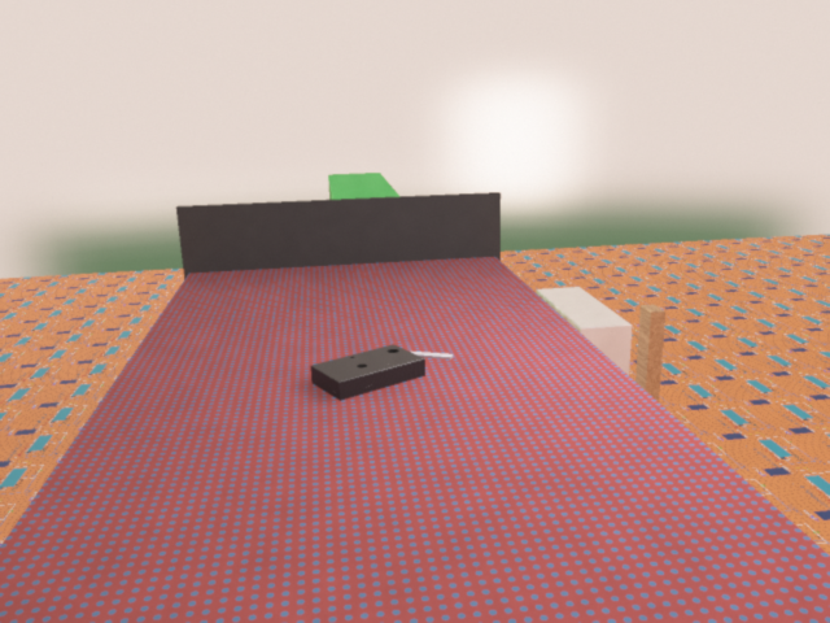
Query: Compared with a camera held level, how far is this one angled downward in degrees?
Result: About 17 degrees
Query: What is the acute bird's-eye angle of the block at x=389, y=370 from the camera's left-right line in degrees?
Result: About 36 degrees
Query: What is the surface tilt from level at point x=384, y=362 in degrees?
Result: About 2 degrees
